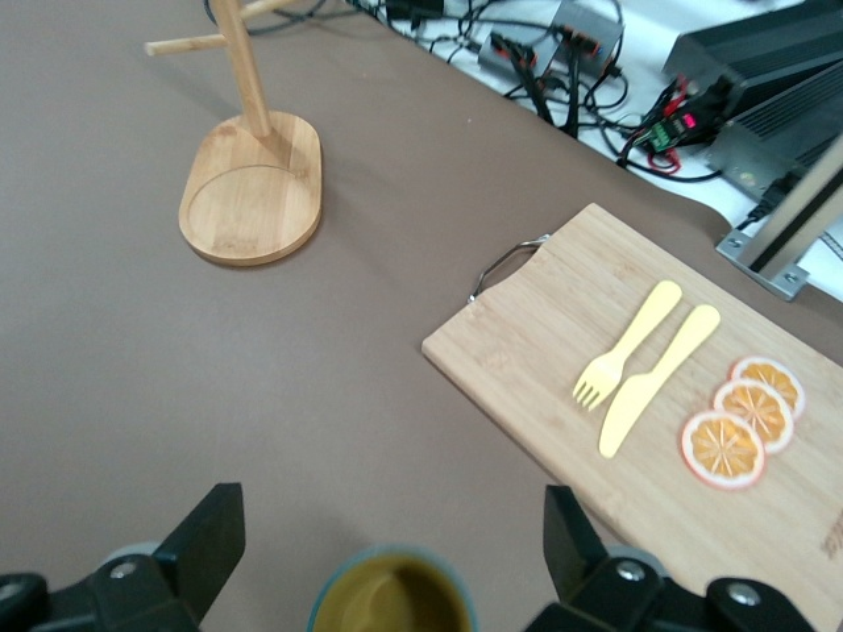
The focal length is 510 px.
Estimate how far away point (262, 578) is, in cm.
33.6
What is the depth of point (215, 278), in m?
0.466
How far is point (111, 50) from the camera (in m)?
0.654
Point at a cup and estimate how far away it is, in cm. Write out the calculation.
Pixel: (390, 589)
Edge pixels: (324, 588), (464, 588)
Apparent span = 464 − 324 = 140 px
Real span ≈ 7.9 cm
Depth = focal length × real span / apparent span = 510 × 7.9 / 140 = 28.8 cm
